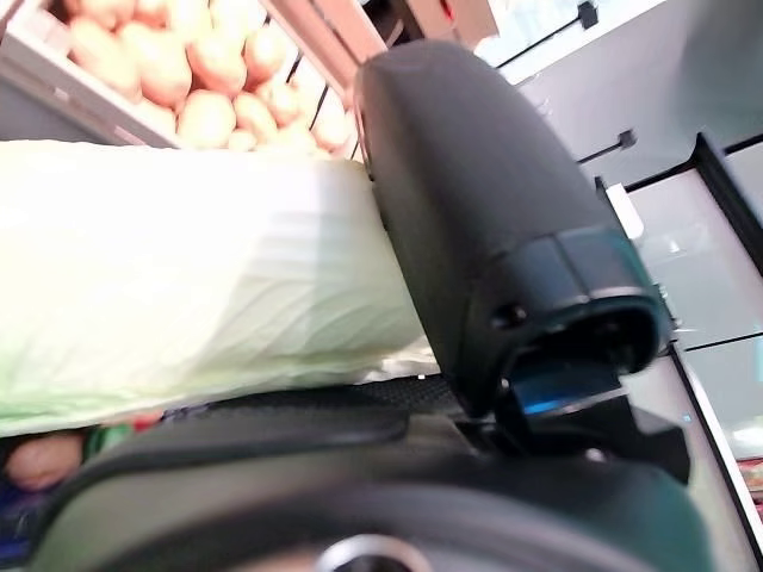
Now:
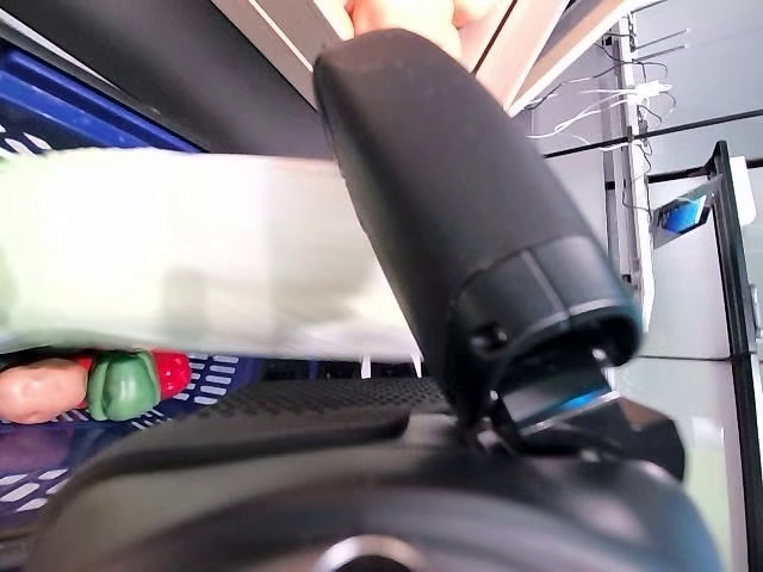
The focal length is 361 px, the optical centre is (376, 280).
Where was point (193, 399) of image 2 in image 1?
hidden
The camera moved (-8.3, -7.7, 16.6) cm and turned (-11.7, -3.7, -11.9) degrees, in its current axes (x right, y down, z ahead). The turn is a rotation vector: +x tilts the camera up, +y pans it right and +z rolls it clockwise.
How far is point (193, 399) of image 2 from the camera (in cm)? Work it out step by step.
In image 1: hidden, so can't triangulate
Depth ≈ 51.7 cm
